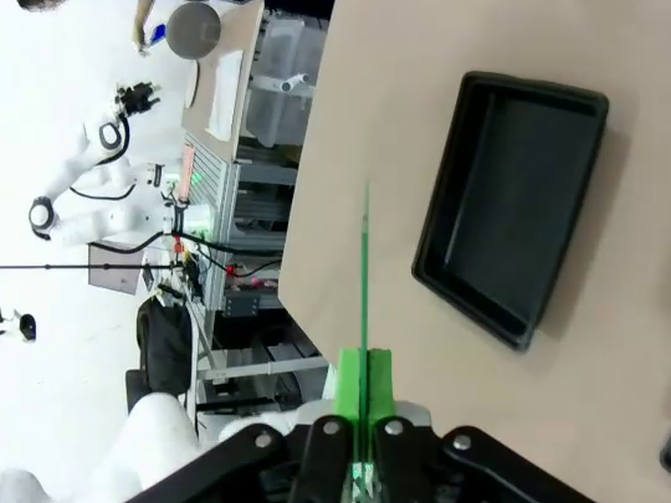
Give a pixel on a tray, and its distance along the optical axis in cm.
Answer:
(513,220), 33.5 cm

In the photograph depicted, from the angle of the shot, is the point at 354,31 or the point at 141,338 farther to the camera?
the point at 141,338

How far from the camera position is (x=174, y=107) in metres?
2.621

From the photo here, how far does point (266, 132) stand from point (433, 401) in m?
1.506

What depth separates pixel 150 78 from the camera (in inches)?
98.96

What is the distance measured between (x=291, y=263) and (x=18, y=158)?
255.8 cm

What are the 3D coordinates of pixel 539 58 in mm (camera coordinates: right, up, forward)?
(163, 156, 309)

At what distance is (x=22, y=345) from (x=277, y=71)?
8.491 ft

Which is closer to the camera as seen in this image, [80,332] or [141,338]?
[141,338]

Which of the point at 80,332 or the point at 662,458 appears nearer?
the point at 662,458

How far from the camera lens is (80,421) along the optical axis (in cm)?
284.7

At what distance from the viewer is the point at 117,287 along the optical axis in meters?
2.661

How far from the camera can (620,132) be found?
253mm

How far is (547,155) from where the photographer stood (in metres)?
0.306

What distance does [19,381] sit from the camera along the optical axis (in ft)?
8.484

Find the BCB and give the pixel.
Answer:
(367,268)

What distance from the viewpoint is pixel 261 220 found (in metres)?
2.201

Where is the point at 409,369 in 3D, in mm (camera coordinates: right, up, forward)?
(76, -123, 447)

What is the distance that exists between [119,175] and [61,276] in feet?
3.094
